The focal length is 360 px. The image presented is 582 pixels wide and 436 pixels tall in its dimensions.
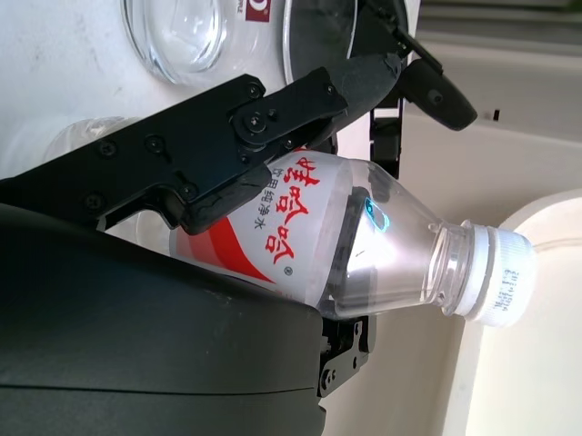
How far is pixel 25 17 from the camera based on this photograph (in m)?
0.117

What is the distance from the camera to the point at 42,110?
0.431ft

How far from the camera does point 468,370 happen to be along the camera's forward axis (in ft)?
2.587

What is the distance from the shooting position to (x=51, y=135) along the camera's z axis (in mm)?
137

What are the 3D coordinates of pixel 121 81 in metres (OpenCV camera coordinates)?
(-0.078, -0.060, 0.156)

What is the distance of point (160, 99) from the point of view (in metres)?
0.178

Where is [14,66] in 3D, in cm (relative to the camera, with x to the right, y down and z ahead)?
(-9.5, -5.1, 11.9)

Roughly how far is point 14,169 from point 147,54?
0.242 feet

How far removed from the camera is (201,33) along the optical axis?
0.177 m

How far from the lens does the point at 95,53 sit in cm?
14.2

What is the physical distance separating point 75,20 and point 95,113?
1.37 inches

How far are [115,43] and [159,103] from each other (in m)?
0.035

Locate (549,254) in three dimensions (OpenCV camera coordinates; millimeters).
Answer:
(751, 107, 1059)

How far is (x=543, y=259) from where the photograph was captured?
1.060 meters

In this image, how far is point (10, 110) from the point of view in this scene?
12.2cm
